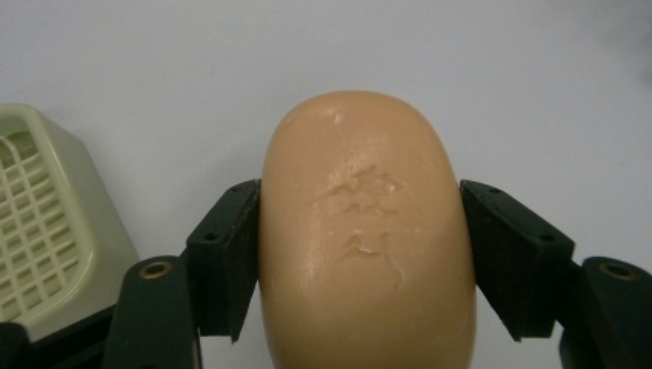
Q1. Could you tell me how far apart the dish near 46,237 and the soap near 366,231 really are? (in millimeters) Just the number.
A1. 164

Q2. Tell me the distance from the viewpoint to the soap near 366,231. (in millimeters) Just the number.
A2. 77

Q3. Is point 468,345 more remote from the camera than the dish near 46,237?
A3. no

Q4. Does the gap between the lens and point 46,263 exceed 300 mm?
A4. no

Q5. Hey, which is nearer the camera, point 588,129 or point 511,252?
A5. point 511,252

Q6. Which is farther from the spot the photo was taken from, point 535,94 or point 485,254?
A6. point 535,94

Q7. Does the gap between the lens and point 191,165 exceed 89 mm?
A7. yes

